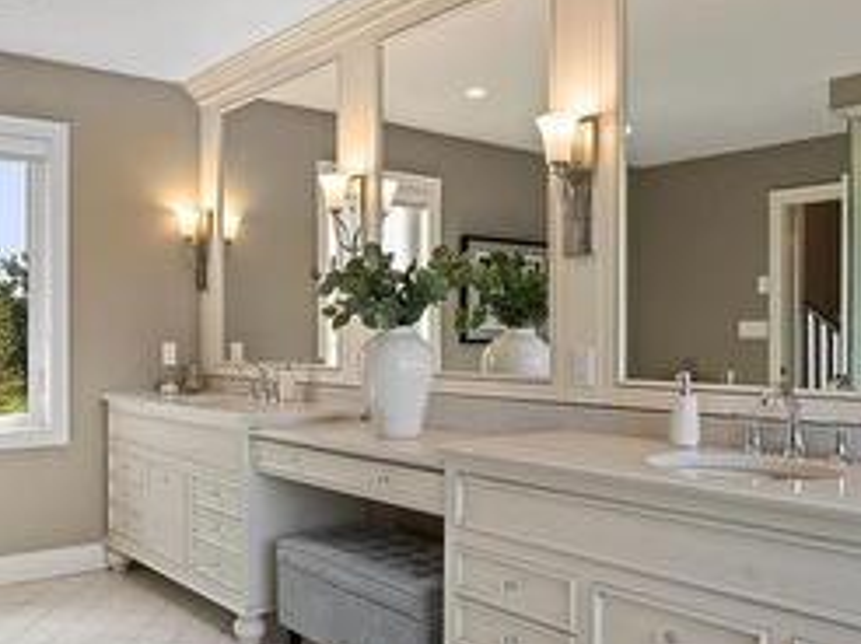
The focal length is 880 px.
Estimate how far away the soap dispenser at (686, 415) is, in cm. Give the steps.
Endpoints: (685, 370), (684, 449)
True span: about 20.8 cm
Span in the image = sqrt((685 - 684)^2 + (449 - 370)^2) = 79 px
Distance from the camera = focal length * true span / span in the image = 880 * 20.8 / 79 = 231.7 cm
